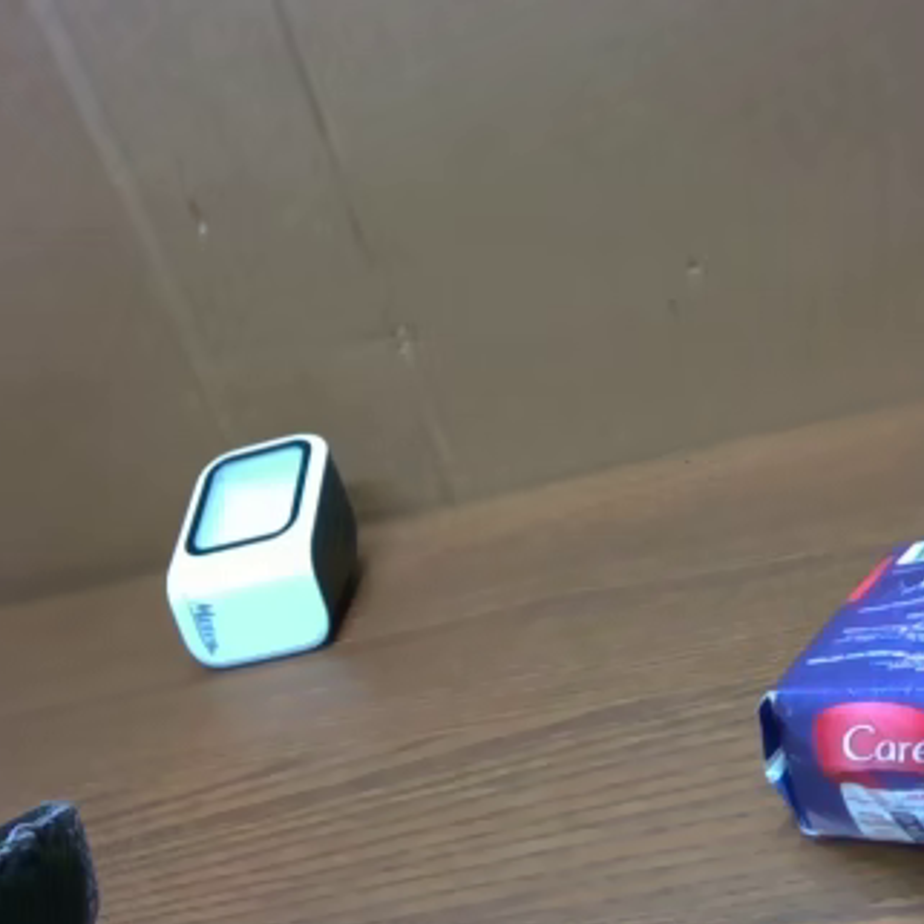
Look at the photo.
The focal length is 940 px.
I'd like to know the width of the white barcode scanner. (in centimetres) Digits only.
11.0
